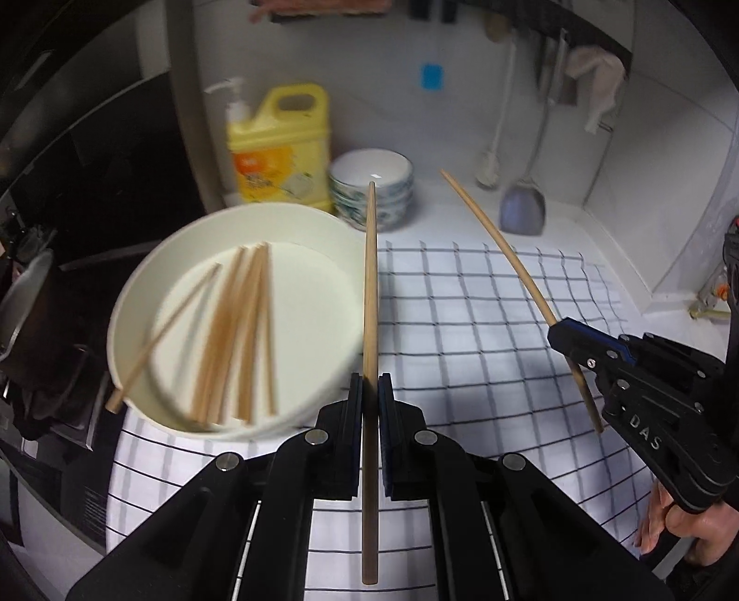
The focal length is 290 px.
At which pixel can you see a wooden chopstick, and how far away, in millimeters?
(370,287), 152 millimeters

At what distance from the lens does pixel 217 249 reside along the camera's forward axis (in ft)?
1.153

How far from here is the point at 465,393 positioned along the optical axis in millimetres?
268

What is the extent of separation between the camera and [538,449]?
0.736 feet

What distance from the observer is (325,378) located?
9.93 inches

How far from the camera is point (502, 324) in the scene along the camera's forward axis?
0.324 m

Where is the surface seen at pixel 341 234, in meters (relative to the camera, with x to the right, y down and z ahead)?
(-0.031, -0.074, 0.314)

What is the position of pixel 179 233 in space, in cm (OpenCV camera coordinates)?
(-24.4, -8.9, 30.3)

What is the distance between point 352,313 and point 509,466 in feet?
0.815

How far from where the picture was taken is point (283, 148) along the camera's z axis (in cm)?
32.7

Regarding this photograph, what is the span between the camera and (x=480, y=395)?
0.872ft

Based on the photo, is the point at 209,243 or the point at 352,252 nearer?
the point at 352,252

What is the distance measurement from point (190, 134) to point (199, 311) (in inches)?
10.41

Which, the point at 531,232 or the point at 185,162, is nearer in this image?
the point at 185,162

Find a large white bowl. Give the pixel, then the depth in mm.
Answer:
(137,297), 257 mm

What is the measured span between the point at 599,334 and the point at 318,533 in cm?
25.5

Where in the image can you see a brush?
[491,165]

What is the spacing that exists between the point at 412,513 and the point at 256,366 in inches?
7.81

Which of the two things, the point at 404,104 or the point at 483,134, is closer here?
the point at 404,104

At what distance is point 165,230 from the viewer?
0.401 meters

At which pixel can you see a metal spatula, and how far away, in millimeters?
[521,212], 408 millimeters

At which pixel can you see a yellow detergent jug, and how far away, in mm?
(281, 152), 331 mm
